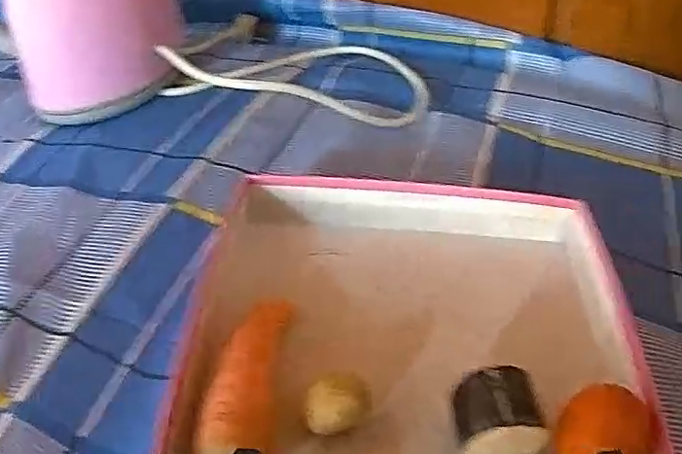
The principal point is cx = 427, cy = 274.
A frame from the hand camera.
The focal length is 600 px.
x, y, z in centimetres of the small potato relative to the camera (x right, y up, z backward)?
(-3.1, -3.7, -22.2)
